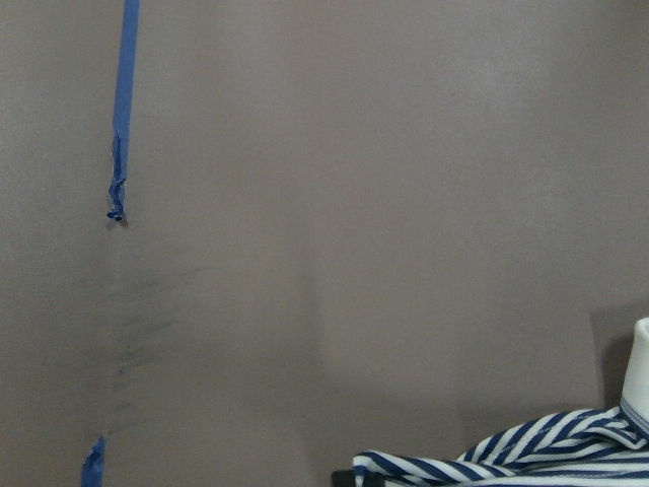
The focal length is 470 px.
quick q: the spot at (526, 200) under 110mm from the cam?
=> No.
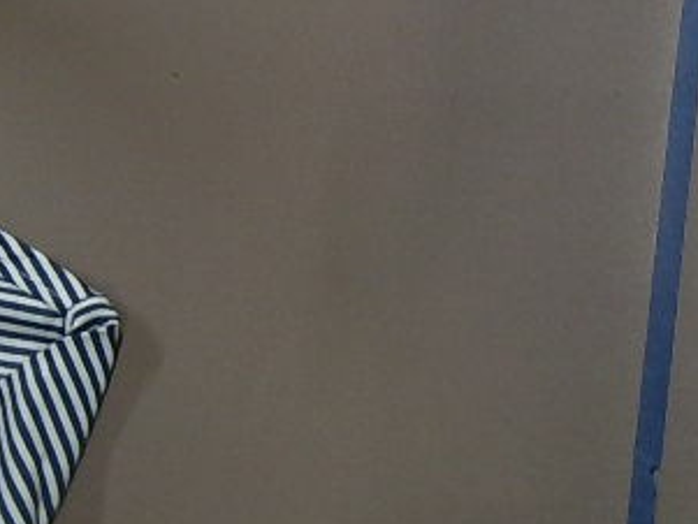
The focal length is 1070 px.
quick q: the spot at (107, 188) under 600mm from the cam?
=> Yes.
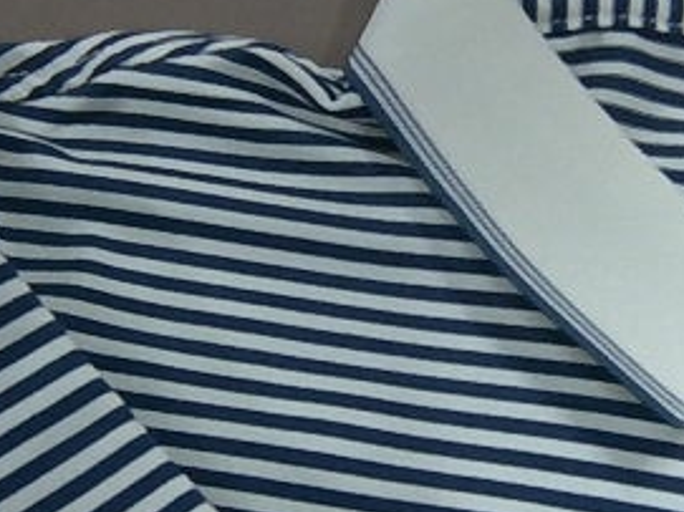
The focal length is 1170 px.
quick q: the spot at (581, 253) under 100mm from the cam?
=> No.
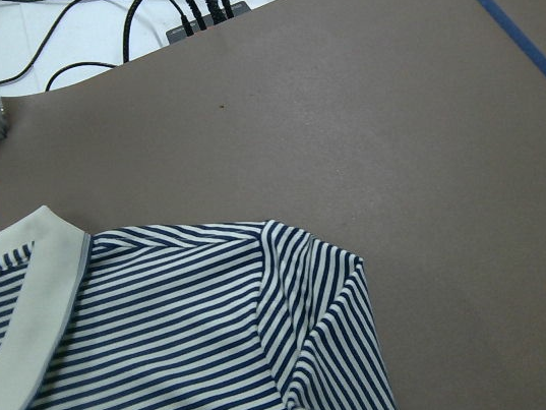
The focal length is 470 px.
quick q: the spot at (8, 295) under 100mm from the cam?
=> No.
